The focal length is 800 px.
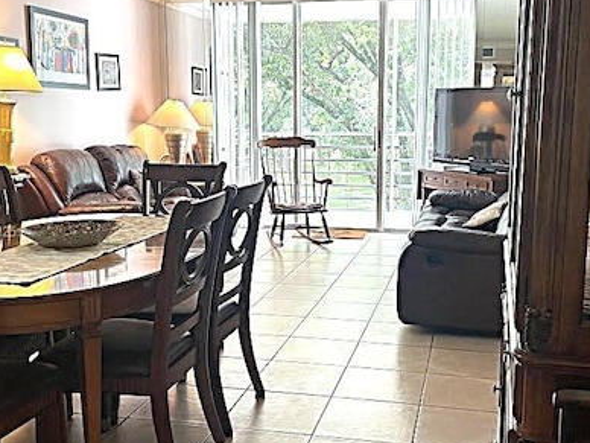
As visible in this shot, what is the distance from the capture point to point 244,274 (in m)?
3.32

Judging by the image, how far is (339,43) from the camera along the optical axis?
808 cm

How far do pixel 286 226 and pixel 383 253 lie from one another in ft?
4.98

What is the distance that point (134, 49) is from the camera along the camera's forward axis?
25.3 feet

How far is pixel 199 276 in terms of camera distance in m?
2.73

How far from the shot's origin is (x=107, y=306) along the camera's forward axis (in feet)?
7.69

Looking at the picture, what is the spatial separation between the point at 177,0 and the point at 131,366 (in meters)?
6.38

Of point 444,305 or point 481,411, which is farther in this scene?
point 444,305

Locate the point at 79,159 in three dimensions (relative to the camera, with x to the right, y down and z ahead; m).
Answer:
(-1.65, -0.48, 6.17)

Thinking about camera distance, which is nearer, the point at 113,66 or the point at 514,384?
the point at 514,384

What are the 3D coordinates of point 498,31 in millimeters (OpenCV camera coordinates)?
(1888, -1767, 7405)

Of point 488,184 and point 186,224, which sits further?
point 488,184

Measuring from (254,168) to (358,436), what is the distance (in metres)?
5.60

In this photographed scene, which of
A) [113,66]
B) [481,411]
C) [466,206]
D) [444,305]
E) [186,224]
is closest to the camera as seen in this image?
[186,224]

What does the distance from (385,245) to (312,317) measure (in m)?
2.62

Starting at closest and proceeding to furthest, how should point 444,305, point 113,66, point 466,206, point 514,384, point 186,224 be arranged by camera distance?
point 514,384
point 186,224
point 444,305
point 466,206
point 113,66

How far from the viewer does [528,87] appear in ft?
6.21

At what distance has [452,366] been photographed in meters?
3.83

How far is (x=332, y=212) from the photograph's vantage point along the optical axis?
8.38 meters

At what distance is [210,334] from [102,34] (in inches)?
189

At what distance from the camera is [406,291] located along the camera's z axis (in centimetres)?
436

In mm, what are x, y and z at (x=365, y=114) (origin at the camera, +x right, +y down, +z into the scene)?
(717, -1078, 8082)

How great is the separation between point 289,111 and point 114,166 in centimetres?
226
